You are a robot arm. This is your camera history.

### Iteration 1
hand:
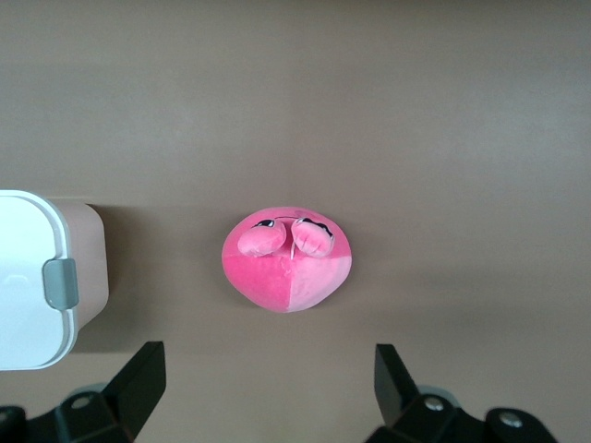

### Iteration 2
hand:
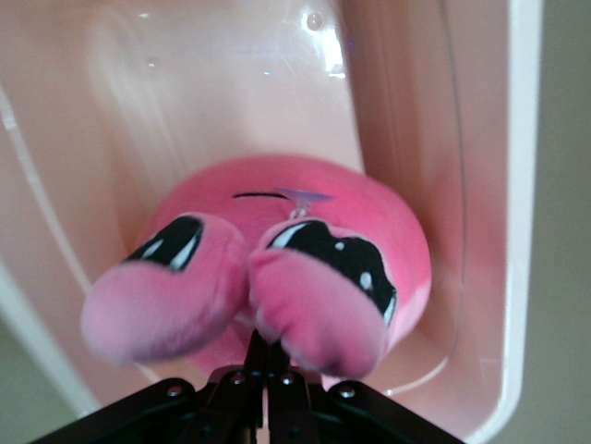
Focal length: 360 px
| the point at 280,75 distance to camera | 10 inches |
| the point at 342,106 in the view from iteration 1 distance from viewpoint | 22 inches |
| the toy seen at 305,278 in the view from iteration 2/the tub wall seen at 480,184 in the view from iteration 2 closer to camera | The toy |
